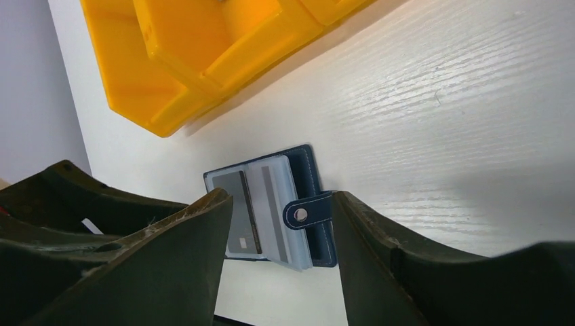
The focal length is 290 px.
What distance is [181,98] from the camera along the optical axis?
0.909 ft

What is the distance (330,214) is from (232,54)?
0.141 meters

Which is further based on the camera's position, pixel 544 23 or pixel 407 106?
pixel 407 106

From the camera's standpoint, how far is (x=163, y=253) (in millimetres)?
71

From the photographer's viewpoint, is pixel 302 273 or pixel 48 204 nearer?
pixel 48 204

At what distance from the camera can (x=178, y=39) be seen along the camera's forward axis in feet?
0.788

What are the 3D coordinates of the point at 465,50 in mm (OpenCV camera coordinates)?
(101, -62, 162)

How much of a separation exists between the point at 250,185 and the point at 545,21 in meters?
0.236

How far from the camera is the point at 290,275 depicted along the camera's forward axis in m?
0.280

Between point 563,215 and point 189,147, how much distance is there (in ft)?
1.117

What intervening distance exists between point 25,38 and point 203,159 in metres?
0.641

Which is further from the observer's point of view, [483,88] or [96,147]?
[96,147]

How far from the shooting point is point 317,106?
231 mm

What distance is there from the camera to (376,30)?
0.631ft

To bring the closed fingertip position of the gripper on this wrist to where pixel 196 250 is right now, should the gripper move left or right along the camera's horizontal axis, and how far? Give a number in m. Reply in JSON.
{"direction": "left", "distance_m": 0.026}

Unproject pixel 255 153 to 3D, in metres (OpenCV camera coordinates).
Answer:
(-0.028, -0.008, 0.286)

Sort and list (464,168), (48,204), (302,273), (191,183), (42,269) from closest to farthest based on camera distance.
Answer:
(42,269) → (464,168) → (48,204) → (302,273) → (191,183)

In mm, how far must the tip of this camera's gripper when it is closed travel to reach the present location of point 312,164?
96

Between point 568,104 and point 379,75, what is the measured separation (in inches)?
3.82

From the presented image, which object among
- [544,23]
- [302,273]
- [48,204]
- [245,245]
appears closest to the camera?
[544,23]

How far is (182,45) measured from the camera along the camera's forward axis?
0.791 feet

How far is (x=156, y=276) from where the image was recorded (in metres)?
0.065

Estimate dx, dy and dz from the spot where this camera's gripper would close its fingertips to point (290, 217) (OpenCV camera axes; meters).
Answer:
(0.006, 0.023, 0.065)

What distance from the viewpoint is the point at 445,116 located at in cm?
17.3

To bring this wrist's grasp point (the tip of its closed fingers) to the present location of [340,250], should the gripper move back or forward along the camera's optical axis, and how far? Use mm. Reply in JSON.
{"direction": "back", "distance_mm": 22}

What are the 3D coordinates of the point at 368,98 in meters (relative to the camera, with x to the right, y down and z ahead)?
(0.058, -0.044, 0.203)

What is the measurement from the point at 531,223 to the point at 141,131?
464mm
